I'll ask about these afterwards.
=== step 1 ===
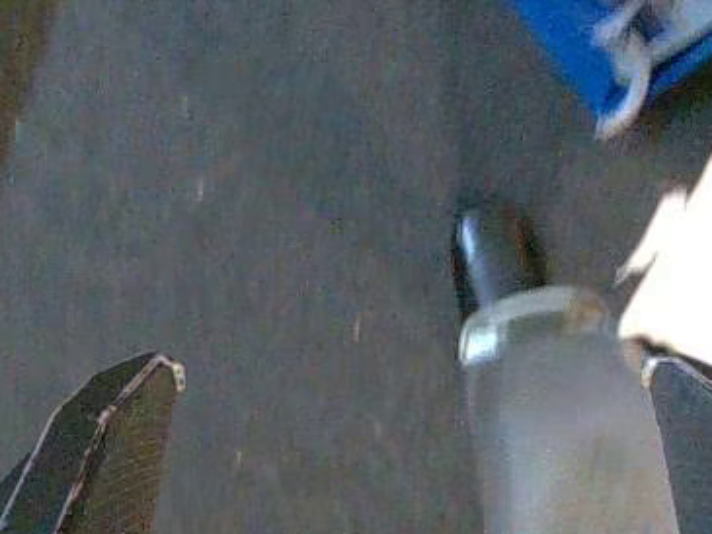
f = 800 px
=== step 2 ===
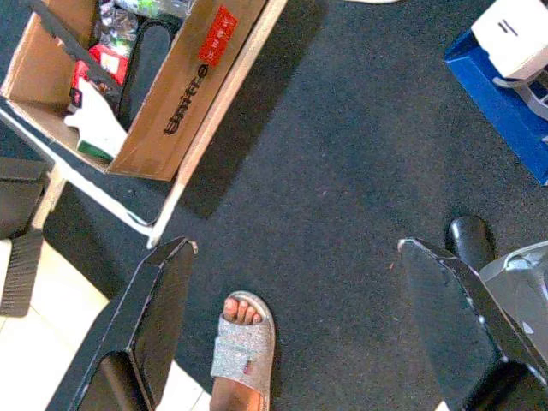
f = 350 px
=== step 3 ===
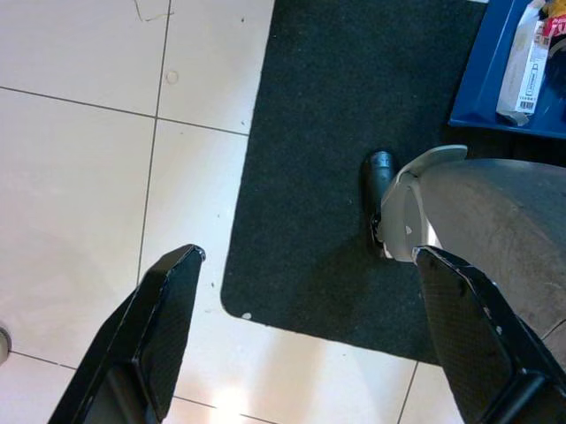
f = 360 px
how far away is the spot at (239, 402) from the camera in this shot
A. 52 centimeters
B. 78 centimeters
B.

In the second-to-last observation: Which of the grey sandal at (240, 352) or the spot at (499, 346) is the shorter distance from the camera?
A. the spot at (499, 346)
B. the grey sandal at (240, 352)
A.

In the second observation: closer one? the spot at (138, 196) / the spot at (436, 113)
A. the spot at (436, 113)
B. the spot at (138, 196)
A.

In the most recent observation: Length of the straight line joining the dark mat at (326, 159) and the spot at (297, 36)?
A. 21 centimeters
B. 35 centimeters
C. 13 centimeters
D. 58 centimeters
A.

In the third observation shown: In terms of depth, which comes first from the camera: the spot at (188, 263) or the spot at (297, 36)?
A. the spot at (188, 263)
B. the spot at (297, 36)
A.

